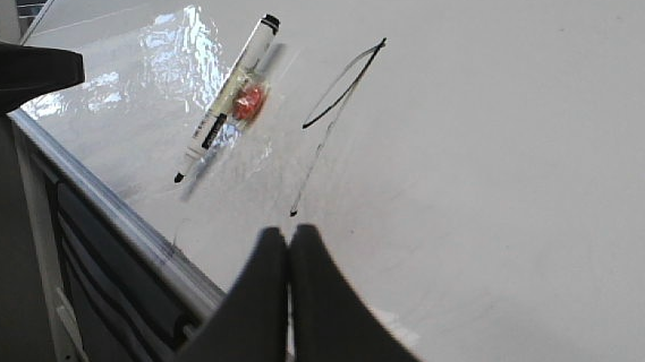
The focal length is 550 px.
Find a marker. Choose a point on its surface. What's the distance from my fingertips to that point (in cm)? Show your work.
Where the fingertips would meet: at (289, 266), depth ≈ 11.7 cm
Marker: at (265, 31), depth ≈ 40.1 cm
Ahead = object depth - fingertip depth = 40.1 - 11.7 = 28.4 cm
Right of the fingertips ≈ -1.6 cm
Down from the fingertips ≈ -9.3 cm
Total distance = √(ahead² + right² + down²) = √(28.4² + (-1.6)² + (-9.3)²) = 29.9 cm
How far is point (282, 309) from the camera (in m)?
0.082
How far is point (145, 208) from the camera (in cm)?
44.4
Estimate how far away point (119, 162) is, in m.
0.512
